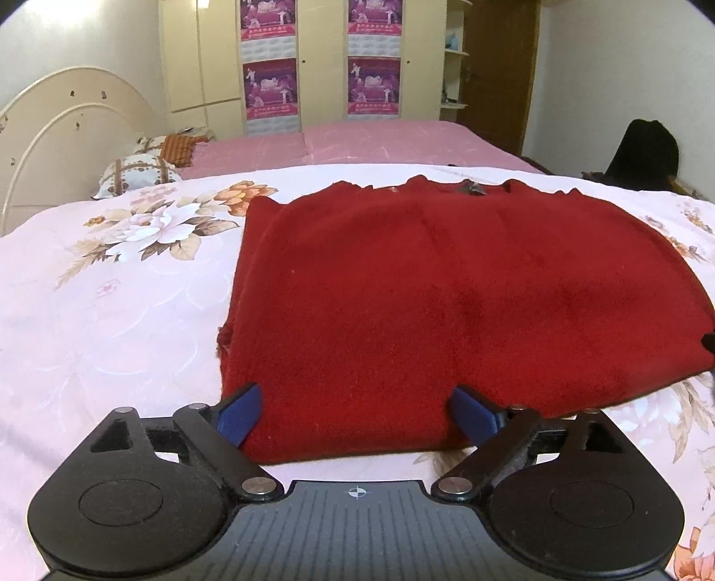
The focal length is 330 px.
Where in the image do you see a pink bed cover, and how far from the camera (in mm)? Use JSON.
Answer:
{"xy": [357, 143], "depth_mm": 1294}

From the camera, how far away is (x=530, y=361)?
0.152m

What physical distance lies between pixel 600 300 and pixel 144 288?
1.087 feet

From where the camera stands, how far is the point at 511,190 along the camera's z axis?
12.61 inches

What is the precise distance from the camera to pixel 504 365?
0.150 m

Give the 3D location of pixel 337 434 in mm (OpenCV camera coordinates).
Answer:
(-8, 52, 133)

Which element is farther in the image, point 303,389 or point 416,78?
point 416,78

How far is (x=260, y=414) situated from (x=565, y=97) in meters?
3.481

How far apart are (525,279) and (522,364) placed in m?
0.055

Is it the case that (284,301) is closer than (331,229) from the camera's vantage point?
Yes

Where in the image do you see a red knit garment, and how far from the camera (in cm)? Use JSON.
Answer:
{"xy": [429, 296], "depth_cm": 16.9}

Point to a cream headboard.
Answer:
(66, 133)

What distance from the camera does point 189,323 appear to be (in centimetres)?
20.1

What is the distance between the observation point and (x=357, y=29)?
172.7 cm

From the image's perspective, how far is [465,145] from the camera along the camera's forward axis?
1337 mm

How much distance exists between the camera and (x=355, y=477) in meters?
0.129

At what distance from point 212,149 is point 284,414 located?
6.253 ft

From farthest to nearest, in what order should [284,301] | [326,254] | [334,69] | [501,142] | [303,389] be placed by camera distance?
[501,142] → [334,69] → [326,254] → [284,301] → [303,389]

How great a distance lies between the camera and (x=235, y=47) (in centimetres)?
168.1

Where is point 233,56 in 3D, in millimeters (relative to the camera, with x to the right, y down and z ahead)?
(-864, -1779, 1727)

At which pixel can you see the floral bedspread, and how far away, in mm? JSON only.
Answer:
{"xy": [111, 321], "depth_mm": 193}
